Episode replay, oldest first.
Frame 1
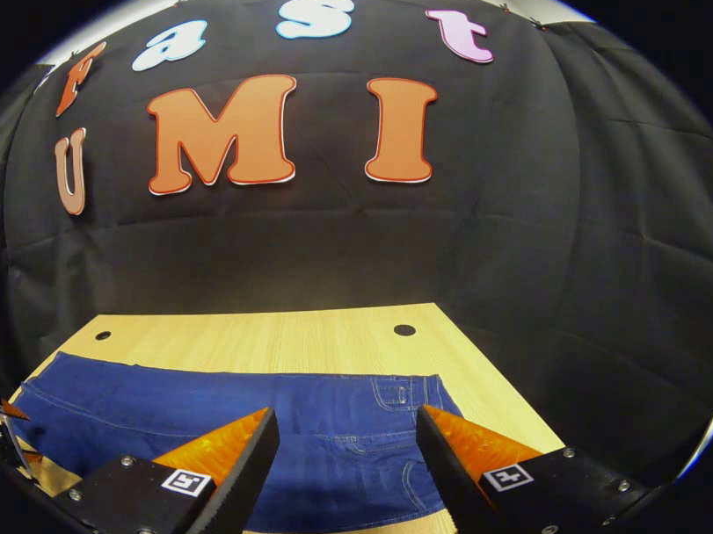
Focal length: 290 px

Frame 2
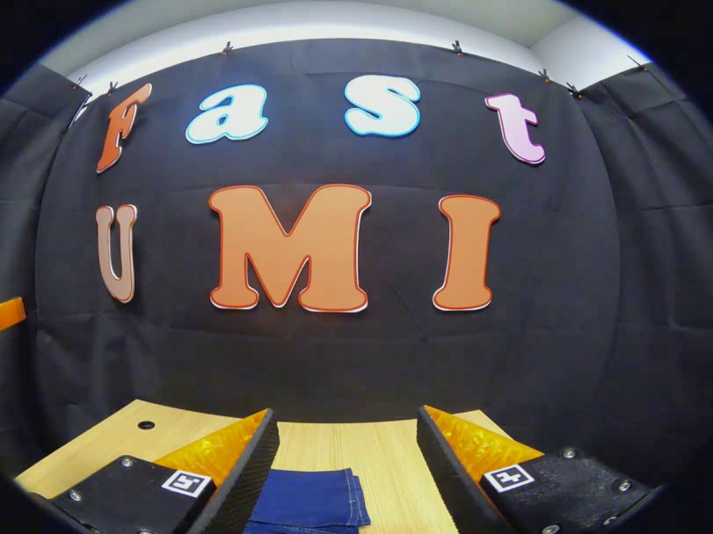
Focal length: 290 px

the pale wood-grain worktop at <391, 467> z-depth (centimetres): 46
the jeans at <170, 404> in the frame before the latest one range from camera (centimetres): 29
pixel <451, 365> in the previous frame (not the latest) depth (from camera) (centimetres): 42
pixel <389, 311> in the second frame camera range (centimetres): 64
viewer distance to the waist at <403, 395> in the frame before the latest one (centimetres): 35
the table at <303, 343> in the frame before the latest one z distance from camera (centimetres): 50
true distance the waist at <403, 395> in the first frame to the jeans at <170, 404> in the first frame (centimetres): 34
